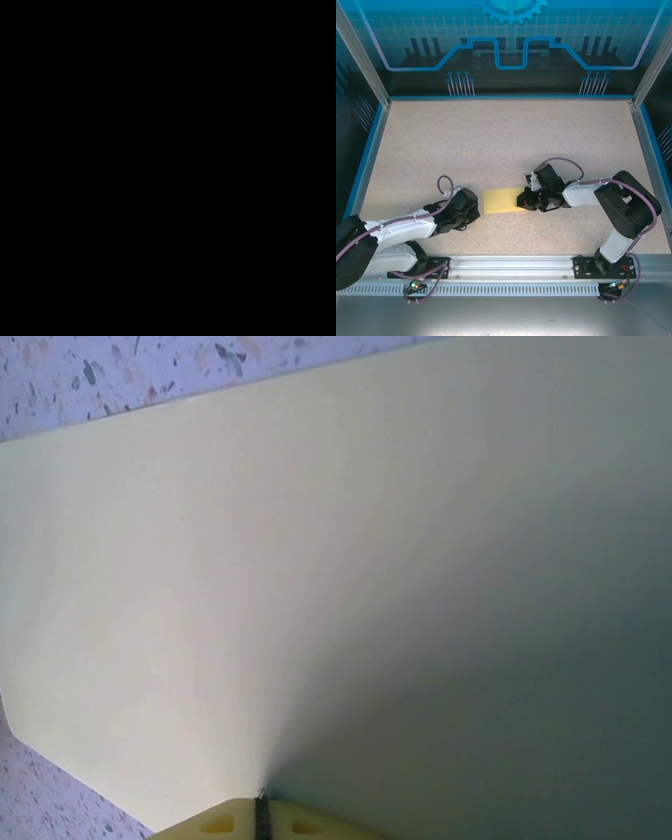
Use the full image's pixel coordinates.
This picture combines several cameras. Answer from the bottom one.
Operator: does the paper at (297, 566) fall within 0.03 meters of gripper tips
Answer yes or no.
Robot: No.
